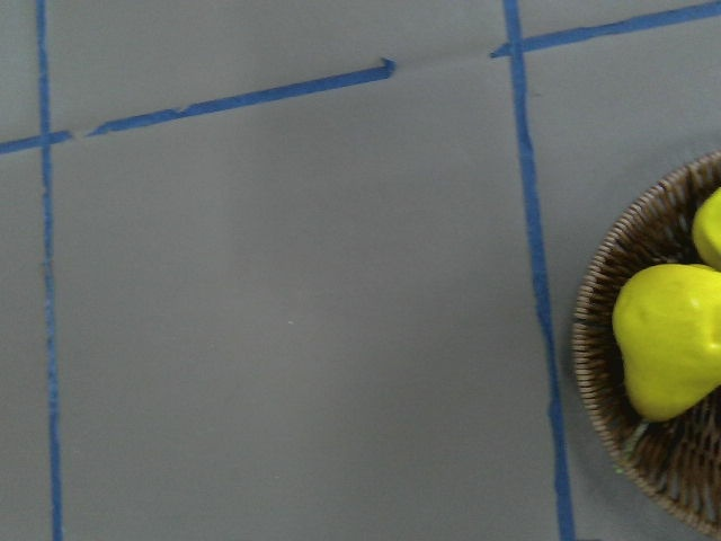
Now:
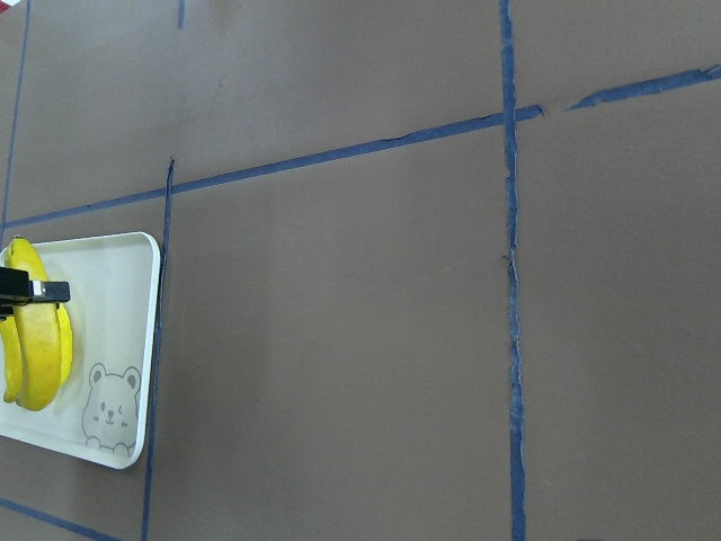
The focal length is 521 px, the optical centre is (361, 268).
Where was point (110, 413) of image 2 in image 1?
out of view
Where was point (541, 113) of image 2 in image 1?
[68, 137]
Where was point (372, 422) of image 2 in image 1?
out of view
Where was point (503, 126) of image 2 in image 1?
[40, 148]
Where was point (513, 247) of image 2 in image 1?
[48, 255]
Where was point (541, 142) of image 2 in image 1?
[68, 163]
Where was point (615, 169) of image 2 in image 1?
[119, 189]
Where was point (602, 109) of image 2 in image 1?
[110, 138]
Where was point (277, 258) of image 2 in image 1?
out of view
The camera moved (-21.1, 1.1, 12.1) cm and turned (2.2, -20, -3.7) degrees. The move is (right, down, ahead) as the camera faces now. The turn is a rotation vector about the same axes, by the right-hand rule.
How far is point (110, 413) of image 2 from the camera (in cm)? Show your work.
Same point in image 1: out of view, so can't triangulate
Depth by eye ≈ 61.2 cm
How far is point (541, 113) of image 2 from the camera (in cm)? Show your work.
Same point in image 1: (68, 137)
Lens distortion: small
Without the rotation = (68, 137) rotated by (-2.2, 20, 3.7) degrees = (284, 161)
Parallax in x = 284 − 541 = -257 px
Pixels from centre = 284 − 361 = -77 px
Depth = (focal length × move right − pixels from centre × move ahead) / parallax = (521 × (-21.1) − (-77) × 12.1) / (-257) = (-10993.1 − (-931.7)) / (-257) = -10061.4 / (-257) = 39.1 cm
